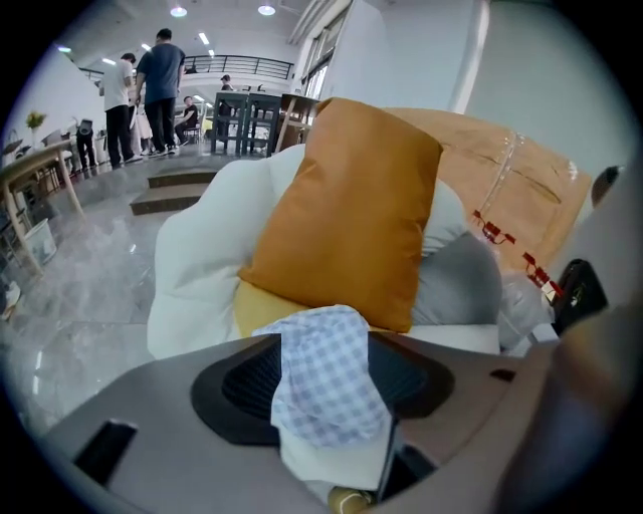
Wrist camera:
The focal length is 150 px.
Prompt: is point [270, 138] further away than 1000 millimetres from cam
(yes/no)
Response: yes

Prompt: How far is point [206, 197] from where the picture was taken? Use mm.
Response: 315 millimetres

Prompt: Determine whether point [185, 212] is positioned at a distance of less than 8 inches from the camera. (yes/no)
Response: no

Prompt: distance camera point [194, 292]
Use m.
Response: 0.244 metres

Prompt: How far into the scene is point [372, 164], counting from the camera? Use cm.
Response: 23.6 centimetres

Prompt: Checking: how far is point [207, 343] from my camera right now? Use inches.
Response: 8.4 inches

